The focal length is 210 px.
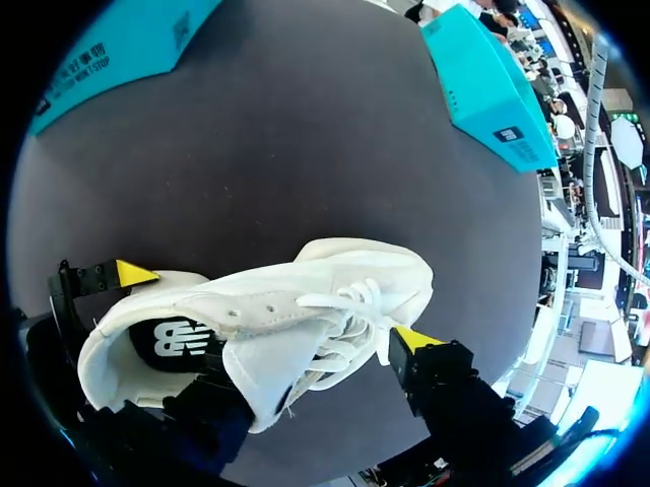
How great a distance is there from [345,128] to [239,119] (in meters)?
0.11

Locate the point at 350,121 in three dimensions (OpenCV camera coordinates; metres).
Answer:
(0.012, -0.141, 0.205)

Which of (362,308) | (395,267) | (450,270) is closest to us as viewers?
(362,308)

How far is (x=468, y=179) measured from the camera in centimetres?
29.7

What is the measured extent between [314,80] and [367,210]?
0.16m

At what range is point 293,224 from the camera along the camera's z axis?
0.615 ft

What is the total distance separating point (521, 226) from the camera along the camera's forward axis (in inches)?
16.68

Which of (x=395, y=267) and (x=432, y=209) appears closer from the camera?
(x=395, y=267)

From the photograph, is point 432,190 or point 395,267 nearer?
point 395,267

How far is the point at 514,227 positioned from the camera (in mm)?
397

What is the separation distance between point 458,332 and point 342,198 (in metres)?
0.29

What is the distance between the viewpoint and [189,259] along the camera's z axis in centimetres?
15.0

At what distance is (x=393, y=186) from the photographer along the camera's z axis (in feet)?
0.76

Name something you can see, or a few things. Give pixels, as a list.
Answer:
- laces [350, 316]
- raised tongue [255, 359]

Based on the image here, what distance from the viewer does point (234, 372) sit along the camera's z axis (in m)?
0.06

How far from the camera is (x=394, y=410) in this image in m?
0.26

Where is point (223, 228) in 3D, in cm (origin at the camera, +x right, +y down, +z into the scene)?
(-9.9, -1.8, 16.2)
